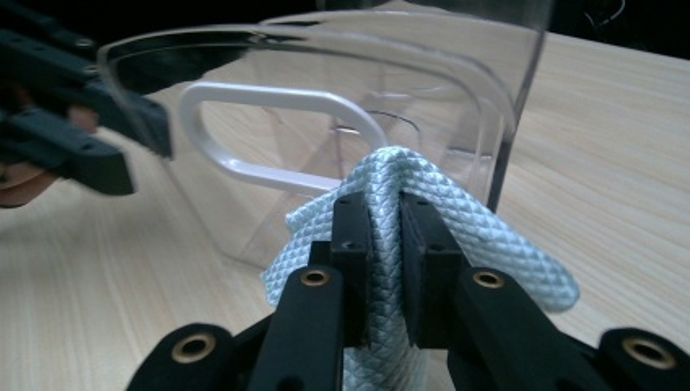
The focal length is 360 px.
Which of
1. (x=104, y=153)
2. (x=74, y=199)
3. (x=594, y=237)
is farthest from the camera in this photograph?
(x=74, y=199)

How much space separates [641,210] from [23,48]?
0.341 m

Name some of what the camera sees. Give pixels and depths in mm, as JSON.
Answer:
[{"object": "cloth", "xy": [498, 246], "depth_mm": 95}]

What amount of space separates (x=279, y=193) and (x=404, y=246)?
200 millimetres

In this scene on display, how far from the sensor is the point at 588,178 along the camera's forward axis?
247 mm

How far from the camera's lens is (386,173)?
0.324ft

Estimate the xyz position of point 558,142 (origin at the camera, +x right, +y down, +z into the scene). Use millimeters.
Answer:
(170, -42, 279)

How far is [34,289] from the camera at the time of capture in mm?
234

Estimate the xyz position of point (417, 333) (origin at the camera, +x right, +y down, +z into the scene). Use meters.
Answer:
(0.015, 0.029, 0.073)

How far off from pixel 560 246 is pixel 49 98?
0.281 metres

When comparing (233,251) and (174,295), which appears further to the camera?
(233,251)

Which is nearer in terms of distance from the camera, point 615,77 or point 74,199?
point 74,199

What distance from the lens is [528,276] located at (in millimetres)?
91

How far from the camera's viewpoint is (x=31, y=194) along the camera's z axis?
7.72 inches

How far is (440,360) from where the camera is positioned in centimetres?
17.2

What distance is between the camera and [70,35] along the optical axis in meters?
0.169

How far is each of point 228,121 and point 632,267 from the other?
346mm

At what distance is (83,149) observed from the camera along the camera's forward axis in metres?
0.127
